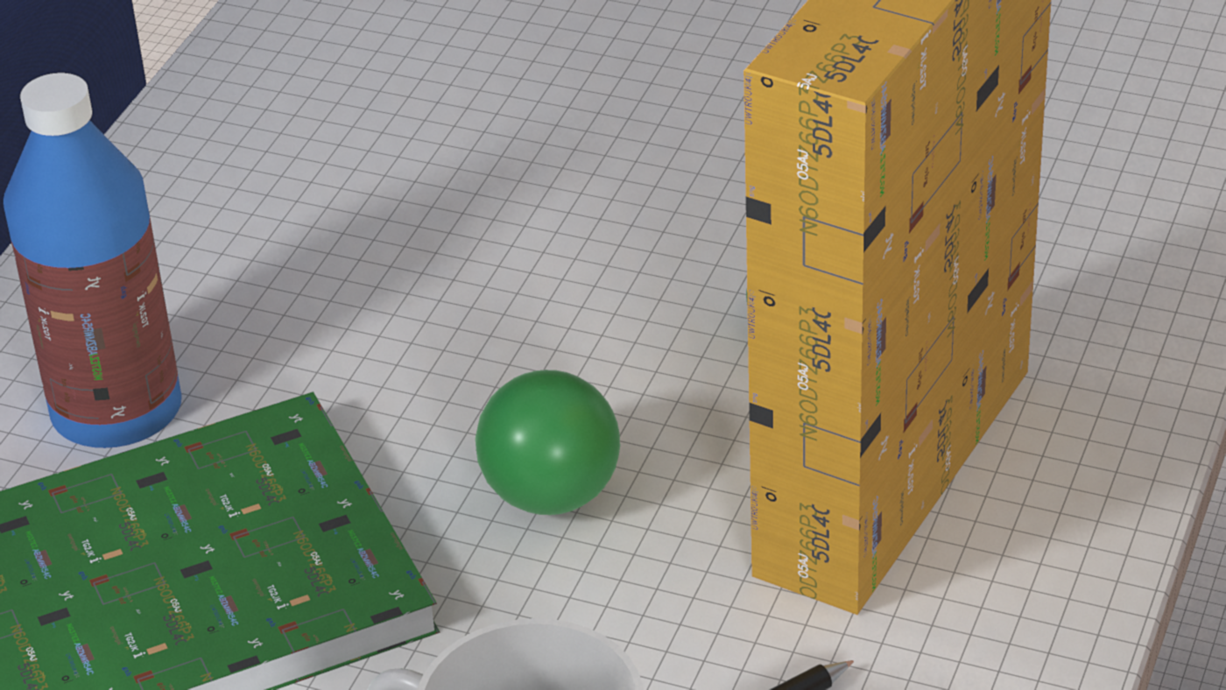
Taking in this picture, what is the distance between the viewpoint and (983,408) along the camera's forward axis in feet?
4.583

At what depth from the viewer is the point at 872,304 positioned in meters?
1.218

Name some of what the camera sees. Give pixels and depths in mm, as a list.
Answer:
- box [884,270]: 1218 mm

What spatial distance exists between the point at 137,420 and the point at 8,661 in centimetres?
16.8

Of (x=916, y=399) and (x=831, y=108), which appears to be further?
(x=916, y=399)

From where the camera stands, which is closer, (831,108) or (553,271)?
(831,108)

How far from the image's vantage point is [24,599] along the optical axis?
132.5 centimetres

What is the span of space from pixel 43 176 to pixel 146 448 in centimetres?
14.2

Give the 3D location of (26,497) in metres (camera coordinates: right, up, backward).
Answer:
(-0.271, -0.071, -1.377)

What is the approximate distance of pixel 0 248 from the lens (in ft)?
6.338

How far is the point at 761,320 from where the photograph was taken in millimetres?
1242

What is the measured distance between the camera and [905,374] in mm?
1281

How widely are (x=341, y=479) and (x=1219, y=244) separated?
1.538 feet

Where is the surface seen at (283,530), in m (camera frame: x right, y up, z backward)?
(-0.150, -0.084, -1.353)

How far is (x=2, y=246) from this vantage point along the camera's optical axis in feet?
6.343

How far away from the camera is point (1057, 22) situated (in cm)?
167.3

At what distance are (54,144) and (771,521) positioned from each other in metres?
0.363

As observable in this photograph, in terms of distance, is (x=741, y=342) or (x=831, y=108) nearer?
(x=831, y=108)
